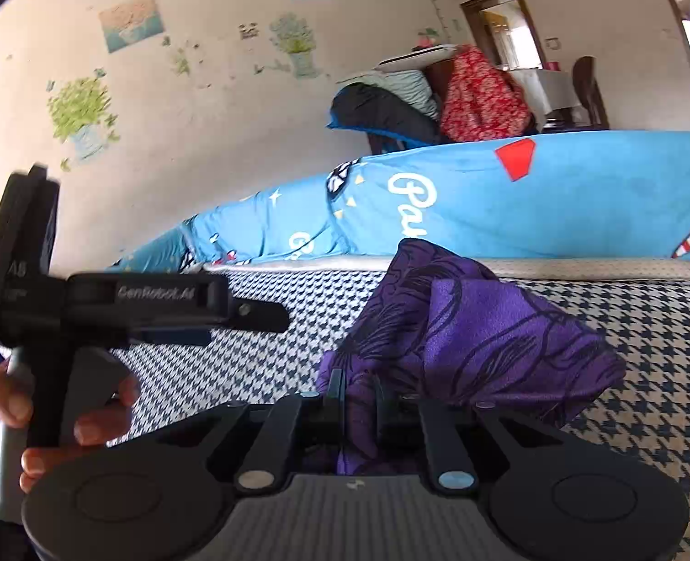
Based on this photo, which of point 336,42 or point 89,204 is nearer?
point 89,204

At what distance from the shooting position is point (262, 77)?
1576 millimetres

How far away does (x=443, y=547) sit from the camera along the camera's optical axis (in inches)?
1.48

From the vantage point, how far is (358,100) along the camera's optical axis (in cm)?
150.2

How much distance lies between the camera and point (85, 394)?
13.4 cm

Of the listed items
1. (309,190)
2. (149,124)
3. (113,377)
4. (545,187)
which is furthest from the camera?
(149,124)

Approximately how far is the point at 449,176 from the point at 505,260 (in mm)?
148

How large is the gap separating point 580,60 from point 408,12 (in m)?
1.468

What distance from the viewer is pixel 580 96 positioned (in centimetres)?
135.4

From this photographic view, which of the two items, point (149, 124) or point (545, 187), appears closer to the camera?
point (545, 187)

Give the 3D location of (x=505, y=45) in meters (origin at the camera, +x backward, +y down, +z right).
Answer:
(-3.161, -2.986, 1.955)

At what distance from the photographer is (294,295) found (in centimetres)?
60.2

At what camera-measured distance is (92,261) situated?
1.240 meters

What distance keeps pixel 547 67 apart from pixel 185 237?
2263 mm

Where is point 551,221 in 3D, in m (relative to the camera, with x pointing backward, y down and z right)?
(-0.387, -0.082, 0.272)

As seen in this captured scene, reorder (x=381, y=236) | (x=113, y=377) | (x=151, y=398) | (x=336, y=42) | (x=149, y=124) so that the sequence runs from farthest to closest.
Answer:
(x=336, y=42) → (x=149, y=124) → (x=381, y=236) → (x=151, y=398) → (x=113, y=377)

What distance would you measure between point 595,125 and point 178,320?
214.9cm

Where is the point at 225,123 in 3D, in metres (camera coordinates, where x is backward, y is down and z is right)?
(-1.513, -0.792, -0.601)

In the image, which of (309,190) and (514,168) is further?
(309,190)

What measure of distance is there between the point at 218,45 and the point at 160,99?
43.6 centimetres

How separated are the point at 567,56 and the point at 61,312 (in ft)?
14.073

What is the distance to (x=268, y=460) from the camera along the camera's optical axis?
0.198 feet

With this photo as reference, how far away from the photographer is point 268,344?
1.613 ft
